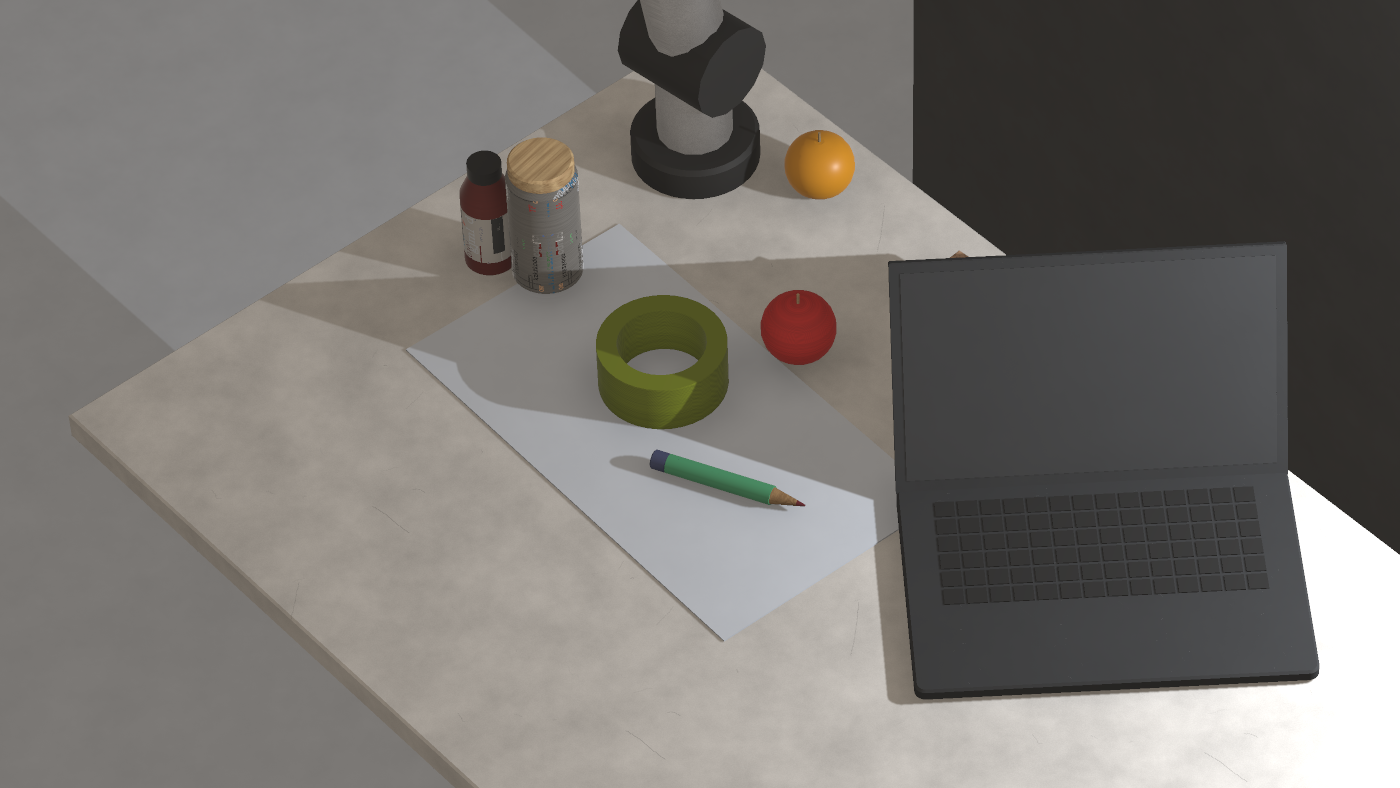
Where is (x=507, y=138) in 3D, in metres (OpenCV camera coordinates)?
(-0.206, -0.273, 5.462)

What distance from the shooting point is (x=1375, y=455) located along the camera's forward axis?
4.629 metres

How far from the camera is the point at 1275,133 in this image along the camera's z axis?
14.735ft

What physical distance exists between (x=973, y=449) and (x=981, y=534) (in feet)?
0.240

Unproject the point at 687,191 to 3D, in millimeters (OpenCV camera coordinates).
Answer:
(-11, -177, 4465)

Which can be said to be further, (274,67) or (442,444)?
(274,67)

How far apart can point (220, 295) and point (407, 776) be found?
68.2cm

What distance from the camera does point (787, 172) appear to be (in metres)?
4.451

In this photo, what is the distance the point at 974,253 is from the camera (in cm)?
442.2

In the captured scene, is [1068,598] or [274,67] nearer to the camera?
[1068,598]

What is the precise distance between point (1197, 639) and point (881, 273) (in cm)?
49.5

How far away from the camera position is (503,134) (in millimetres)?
5467

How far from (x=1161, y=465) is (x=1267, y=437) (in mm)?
90

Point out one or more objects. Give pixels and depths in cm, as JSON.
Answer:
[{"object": "laptop", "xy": [1096, 471], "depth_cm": 421.4}]

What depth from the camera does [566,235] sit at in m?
4.349

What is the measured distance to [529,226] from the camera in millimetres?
4334

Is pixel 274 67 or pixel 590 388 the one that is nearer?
pixel 590 388

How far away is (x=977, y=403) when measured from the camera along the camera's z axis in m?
4.191
